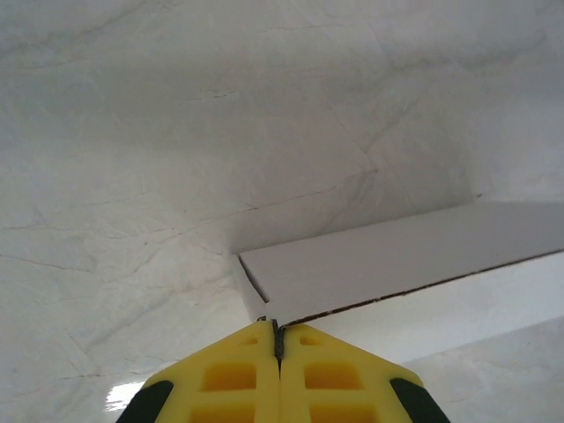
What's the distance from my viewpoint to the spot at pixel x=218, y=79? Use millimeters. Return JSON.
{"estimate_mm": 236}
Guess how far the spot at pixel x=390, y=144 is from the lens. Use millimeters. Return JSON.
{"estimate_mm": 264}
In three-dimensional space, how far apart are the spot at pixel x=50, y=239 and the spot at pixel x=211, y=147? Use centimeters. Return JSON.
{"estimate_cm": 11.6}
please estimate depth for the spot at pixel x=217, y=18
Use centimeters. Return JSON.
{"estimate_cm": 23.5}
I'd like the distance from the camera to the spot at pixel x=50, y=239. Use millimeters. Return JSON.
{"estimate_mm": 214}
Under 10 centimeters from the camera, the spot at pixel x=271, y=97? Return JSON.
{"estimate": false}
